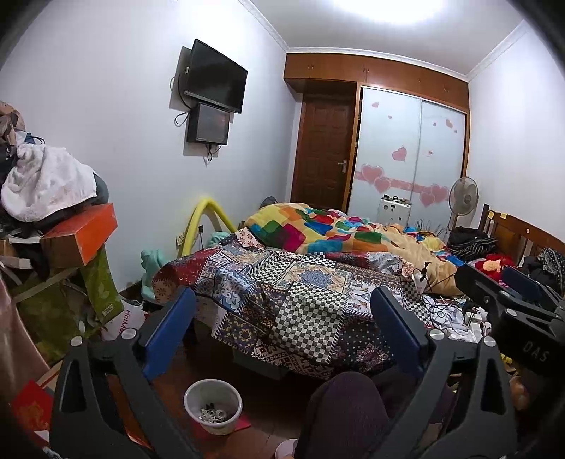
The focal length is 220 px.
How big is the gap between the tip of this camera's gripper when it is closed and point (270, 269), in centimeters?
71.0

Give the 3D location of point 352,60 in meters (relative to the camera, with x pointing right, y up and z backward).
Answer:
(0.884, 2.119, -2.050)

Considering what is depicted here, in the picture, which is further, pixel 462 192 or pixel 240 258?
pixel 462 192

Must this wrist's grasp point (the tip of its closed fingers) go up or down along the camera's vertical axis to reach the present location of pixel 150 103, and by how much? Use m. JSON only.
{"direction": "up", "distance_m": 0.759}

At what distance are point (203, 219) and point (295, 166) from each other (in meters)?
2.038

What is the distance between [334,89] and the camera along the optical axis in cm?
255.4

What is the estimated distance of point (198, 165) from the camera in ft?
4.955

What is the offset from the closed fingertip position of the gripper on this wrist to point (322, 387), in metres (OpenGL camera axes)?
(0.082, -0.299, -0.228)

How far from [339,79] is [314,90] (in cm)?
67.5

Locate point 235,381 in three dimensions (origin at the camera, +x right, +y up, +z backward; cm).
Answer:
(-20.3, -65.7, -74.4)

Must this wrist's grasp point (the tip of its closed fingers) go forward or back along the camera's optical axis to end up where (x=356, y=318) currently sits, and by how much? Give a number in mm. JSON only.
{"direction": "forward", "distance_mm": 459}

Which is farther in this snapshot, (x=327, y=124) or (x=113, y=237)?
(x=327, y=124)

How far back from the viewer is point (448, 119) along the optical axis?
1.863 metres

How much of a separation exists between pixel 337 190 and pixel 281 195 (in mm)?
856

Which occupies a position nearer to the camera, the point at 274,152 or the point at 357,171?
the point at 357,171

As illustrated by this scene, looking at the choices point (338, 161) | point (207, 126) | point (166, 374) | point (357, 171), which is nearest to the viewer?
point (166, 374)

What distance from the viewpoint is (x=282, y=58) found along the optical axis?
2242 mm

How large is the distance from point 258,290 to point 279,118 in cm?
254.9

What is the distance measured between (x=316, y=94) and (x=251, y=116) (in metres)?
1.544

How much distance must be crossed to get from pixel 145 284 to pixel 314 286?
3.226ft

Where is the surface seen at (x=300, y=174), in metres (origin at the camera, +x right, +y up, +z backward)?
(0.273, 0.840, -3.333)

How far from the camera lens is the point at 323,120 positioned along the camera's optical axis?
2982 millimetres

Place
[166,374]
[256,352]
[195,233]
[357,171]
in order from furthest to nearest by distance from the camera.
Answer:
[357,171], [195,233], [166,374], [256,352]

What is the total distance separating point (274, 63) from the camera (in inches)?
83.19

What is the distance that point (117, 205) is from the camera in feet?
3.064

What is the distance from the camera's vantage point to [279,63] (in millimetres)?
2193

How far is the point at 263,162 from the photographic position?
2521 millimetres
